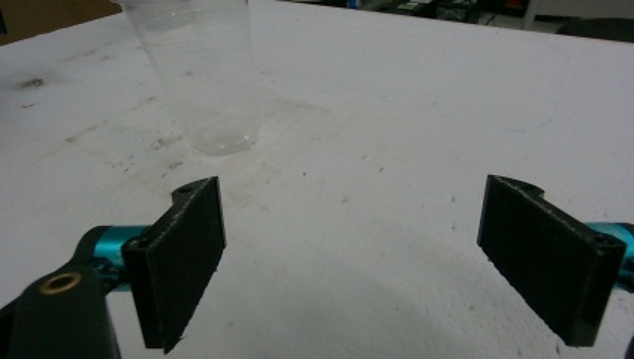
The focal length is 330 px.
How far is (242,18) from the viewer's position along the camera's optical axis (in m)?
0.174

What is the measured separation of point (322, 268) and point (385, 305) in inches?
1.20

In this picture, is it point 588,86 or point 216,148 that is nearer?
point 216,148

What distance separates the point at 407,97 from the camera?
0.250 m

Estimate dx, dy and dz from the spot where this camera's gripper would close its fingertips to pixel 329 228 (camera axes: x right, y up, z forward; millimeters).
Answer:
(-2, -17, 47)

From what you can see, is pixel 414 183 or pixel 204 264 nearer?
pixel 204 264

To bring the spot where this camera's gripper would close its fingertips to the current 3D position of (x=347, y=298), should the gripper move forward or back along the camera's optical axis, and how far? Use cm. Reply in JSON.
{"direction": "forward", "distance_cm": 1.9}

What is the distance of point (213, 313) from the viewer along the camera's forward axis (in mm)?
130

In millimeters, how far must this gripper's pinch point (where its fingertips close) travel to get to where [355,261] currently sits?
45

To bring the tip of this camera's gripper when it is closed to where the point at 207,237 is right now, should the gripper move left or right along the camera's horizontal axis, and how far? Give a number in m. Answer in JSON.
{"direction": "left", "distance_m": 0.039}

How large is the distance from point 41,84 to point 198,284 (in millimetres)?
352

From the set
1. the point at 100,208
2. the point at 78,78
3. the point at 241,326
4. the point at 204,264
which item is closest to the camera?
the point at 204,264

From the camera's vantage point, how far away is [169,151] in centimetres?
21.5

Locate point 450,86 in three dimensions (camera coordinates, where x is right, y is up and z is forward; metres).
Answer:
(0.108, 0.075, 0.261)

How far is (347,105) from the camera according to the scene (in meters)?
0.247

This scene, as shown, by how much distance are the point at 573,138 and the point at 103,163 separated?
11.76 inches

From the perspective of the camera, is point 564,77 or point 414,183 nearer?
point 414,183

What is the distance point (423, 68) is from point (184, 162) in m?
0.215

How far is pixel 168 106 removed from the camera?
0.862 ft

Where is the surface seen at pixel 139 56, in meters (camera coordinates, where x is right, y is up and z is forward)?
(-0.194, 0.135, 0.355)

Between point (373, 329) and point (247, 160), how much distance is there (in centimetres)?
12.4

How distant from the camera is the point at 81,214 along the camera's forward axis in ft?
0.578

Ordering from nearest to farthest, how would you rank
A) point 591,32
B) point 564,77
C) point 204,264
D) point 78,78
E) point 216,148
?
point 204,264 < point 216,148 < point 564,77 < point 78,78 < point 591,32

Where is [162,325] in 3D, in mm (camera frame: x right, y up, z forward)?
(-32, -30, 66)

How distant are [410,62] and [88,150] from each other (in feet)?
0.888

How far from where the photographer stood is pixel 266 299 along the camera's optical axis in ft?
0.437

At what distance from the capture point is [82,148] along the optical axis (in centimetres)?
22.4
